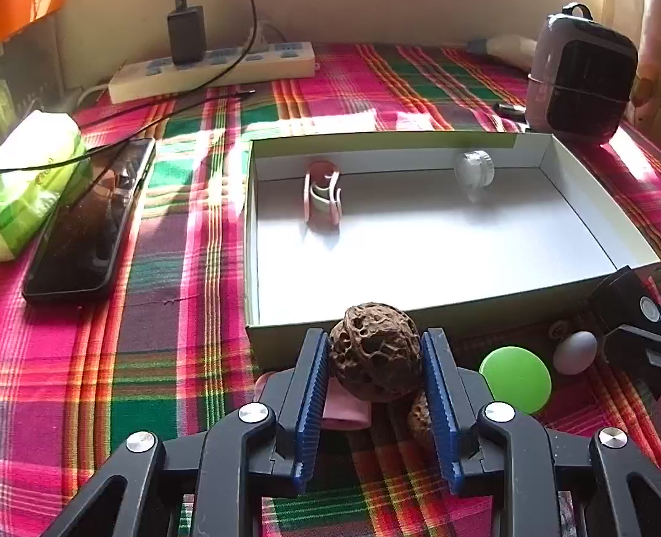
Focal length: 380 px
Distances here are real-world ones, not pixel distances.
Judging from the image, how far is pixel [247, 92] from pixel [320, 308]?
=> I'd say 28.3 cm.
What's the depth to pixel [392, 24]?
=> The camera is 48.4 cm from pixel [392, 24].
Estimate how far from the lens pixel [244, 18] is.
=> Around 43.6 cm.
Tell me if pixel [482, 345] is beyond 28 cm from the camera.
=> No.
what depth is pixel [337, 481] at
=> Its depth is about 14.1 cm.
